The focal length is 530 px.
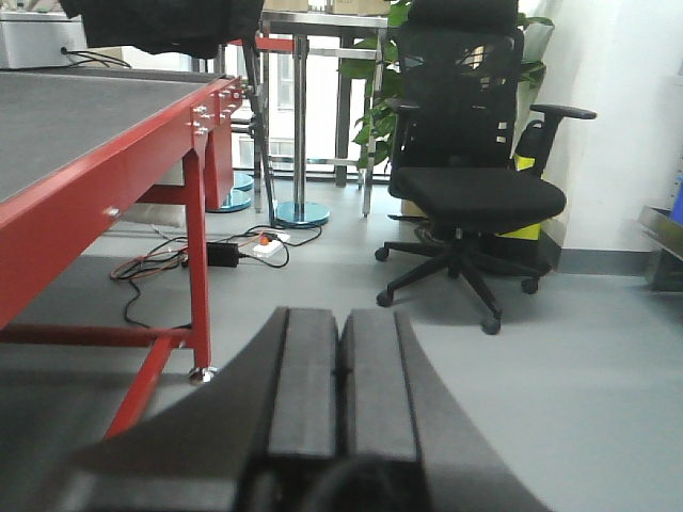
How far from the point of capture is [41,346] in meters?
1.555

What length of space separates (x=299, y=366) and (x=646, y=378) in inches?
69.37

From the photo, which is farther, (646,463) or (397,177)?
(397,177)

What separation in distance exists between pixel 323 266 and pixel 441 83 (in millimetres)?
832

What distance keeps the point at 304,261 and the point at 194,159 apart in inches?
39.45

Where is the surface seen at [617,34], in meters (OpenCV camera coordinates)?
(1.002, -0.682, 1.860)

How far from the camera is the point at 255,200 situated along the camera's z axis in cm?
269.6

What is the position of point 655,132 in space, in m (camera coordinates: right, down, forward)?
(1.195, -0.355, 1.955)

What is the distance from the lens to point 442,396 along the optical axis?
0.088 metres

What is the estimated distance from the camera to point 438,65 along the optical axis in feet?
6.327

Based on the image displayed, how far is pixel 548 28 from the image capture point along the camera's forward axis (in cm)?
228.1

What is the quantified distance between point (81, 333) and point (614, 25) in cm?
197.0

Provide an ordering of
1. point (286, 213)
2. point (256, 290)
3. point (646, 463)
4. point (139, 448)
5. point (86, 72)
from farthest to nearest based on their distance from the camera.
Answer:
point (286, 213) → point (256, 290) → point (86, 72) → point (646, 463) → point (139, 448)

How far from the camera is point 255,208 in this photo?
2.669m

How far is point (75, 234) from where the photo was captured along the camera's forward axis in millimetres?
628

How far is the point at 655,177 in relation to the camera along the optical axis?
201.1cm

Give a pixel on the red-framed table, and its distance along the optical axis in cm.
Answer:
(129, 139), 82.1 cm

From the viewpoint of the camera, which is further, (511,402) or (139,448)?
(511,402)
